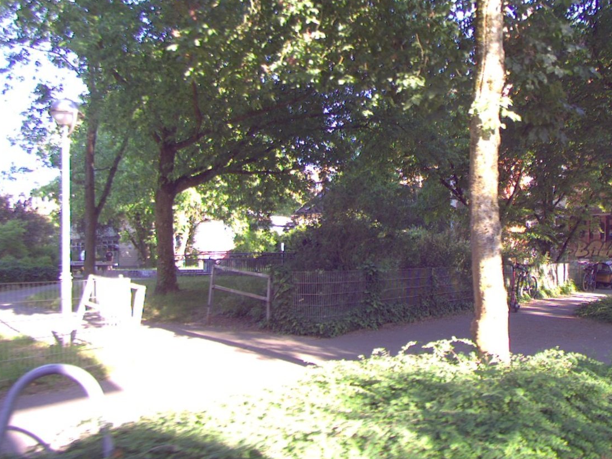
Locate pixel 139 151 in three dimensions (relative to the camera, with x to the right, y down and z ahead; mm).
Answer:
(-5163, -2336, 17815)

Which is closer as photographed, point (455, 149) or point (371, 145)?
point (455, 149)

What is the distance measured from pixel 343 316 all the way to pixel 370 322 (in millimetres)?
751

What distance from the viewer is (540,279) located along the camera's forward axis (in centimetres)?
1845

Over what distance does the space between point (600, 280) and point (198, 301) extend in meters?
17.3

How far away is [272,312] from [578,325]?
6.16 meters

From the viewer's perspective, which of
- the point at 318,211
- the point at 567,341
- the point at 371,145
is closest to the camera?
the point at 567,341

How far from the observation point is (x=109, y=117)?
15565 mm

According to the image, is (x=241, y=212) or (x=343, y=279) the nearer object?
(x=343, y=279)

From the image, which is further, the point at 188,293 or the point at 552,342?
the point at 188,293

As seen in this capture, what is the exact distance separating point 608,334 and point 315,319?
527cm

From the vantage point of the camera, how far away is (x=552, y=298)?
17.2m

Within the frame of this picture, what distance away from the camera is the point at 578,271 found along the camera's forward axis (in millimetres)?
21756

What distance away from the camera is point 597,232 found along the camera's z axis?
101 feet

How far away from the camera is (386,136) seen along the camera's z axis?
1777 cm

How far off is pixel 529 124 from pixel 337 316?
208 inches

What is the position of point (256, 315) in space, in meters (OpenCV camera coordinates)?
(-1.02, 1.73, 11.58)

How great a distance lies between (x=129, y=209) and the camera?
39.1 meters

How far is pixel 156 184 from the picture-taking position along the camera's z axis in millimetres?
15306

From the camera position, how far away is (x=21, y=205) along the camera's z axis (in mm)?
41726

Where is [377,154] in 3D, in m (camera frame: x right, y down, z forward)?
(2.60, -2.58, 19.70)

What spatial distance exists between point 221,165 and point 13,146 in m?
6.04

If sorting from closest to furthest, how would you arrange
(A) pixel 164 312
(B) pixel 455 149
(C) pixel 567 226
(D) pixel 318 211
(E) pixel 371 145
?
(D) pixel 318 211 < (A) pixel 164 312 < (B) pixel 455 149 < (E) pixel 371 145 < (C) pixel 567 226
